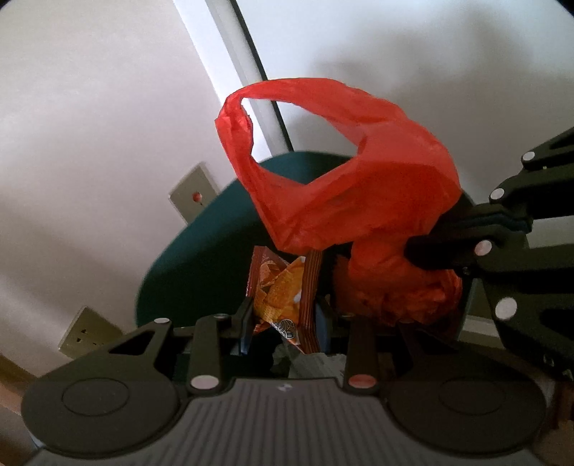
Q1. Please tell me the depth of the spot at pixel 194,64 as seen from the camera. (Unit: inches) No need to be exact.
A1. Looks like 15 in.

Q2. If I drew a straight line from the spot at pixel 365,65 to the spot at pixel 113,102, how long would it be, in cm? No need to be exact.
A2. Around 38 cm, point to point.

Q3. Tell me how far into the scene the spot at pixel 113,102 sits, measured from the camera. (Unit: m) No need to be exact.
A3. I'd say 0.29 m.

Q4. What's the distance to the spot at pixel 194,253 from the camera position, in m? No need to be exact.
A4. It's 0.26 m away.

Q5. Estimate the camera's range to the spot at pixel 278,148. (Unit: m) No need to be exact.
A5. It's roughly 0.53 m from the lens.

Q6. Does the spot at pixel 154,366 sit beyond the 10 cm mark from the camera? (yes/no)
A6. No

